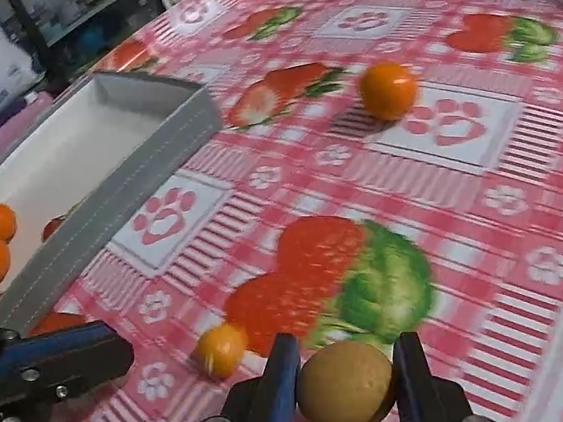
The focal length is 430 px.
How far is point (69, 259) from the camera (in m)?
0.215
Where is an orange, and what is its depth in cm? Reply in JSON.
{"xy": [387, 86], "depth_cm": 22.2}
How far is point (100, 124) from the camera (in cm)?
35.0
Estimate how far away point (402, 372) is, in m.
0.102
